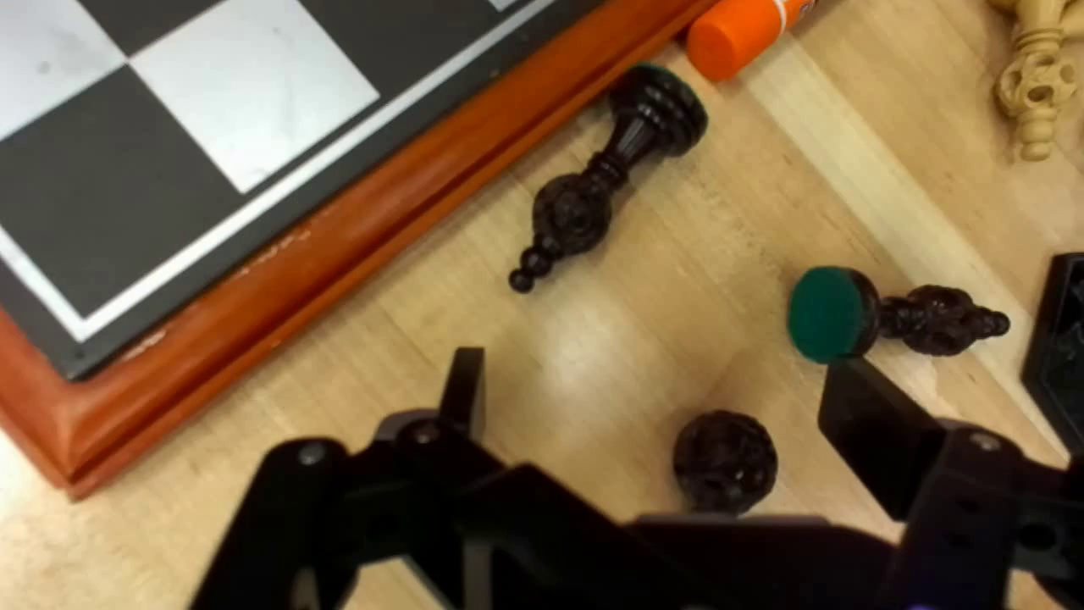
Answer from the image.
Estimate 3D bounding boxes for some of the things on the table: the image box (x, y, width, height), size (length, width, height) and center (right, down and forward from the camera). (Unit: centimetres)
- dark brown chess piece: [509, 64, 199, 229], [6.5, 2.5, 2.8], [1.5, -3.0, 16.8] cm

